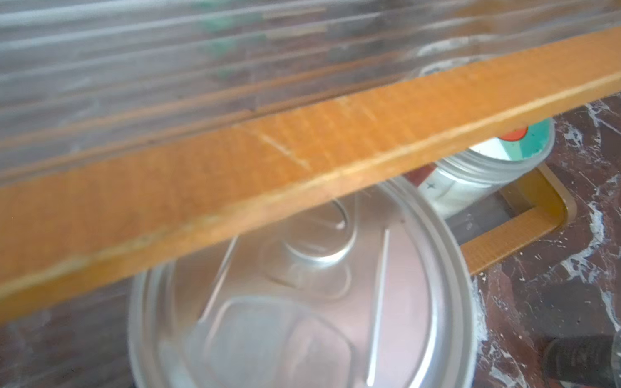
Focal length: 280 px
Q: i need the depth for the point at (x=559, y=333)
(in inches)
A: 8.9 inches
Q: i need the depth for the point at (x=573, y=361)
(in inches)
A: 7.7 inches
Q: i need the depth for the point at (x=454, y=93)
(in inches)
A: 2.9 inches
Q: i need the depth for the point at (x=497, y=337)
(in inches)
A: 8.4 inches
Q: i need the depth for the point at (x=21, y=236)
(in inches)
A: 1.6 inches
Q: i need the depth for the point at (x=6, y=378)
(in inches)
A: 5.9 inches
